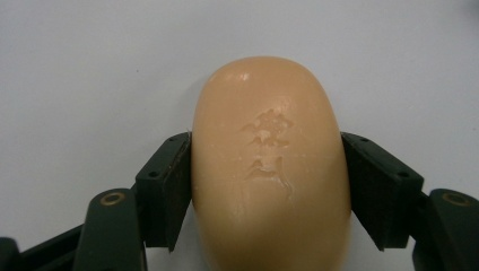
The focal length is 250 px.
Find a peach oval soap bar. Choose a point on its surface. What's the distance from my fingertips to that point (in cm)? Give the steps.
Where the fingertips would meet: pixel (260, 151), depth ≈ 11.4 cm
Peach oval soap bar: pixel (271, 204), depth ≈ 7.2 cm
Forward = object depth - fingertip depth = 7.2 - 11.4 = -4.2 cm
Right of the fingertips ≈ 0.0 cm
Down from the fingertips ≈ 1.3 cm
Straight-line distance = √(forward² + right² + down²) = √((-4.2)² + 0.0² + 1.3²) = 4.4 cm
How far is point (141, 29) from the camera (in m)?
0.139
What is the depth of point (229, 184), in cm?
7.5
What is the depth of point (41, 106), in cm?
12.2
